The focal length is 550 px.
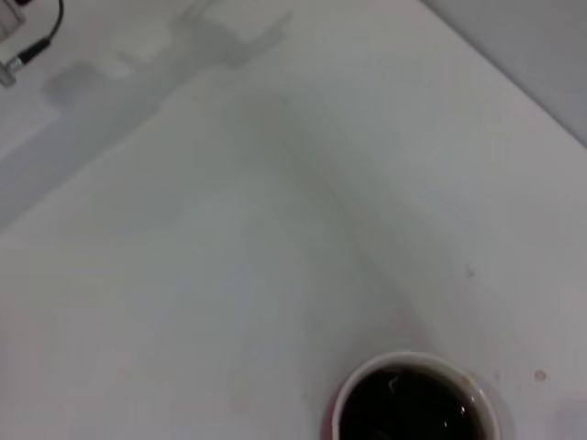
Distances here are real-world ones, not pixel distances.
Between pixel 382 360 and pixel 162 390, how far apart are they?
155mm

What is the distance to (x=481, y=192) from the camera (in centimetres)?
42.4

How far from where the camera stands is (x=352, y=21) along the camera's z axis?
0.523 metres

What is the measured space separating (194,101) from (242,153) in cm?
7.2

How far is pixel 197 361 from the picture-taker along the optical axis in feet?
1.216

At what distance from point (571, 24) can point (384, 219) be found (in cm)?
18.1

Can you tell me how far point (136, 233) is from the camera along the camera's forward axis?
0.420m

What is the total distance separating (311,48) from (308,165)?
0.429ft

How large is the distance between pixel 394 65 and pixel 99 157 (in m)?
0.264

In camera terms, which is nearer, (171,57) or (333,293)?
(333,293)

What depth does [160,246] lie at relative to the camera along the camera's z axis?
1.357 ft

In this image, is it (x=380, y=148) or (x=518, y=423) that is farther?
(x=380, y=148)

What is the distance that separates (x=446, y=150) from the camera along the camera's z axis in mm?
445

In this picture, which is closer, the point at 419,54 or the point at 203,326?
the point at 203,326

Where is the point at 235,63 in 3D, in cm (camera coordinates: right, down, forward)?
(-5.8, -14.3, 50.4)

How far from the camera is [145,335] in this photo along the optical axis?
0.381m

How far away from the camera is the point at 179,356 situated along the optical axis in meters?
0.373

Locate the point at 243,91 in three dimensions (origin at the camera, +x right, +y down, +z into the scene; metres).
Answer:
(-0.049, -0.114, 0.486)

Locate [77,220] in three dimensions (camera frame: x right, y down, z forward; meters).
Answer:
(-0.170, -0.001, 0.427)

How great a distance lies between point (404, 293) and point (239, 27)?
301 mm

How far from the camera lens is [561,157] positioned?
0.436 m
